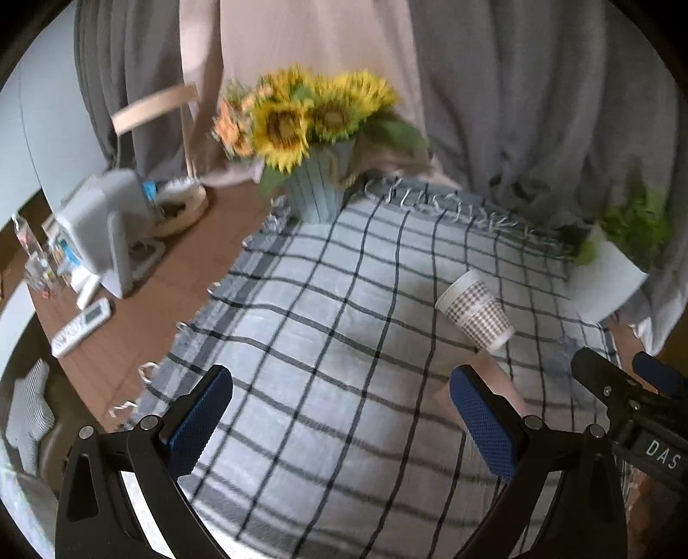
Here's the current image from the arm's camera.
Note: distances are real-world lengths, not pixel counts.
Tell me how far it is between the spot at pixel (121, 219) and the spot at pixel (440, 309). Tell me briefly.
Estimated: 47.9 centimeters.
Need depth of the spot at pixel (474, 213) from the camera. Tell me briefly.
It's about 46.1 centimeters away.
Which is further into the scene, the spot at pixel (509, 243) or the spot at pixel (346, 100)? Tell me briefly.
The spot at pixel (509, 243) is deeper.
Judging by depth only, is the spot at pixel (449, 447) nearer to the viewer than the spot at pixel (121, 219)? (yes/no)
yes
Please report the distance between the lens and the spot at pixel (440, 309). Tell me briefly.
Approximately 31.8 centimeters.
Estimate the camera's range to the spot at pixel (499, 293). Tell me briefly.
35.8 centimeters or so.
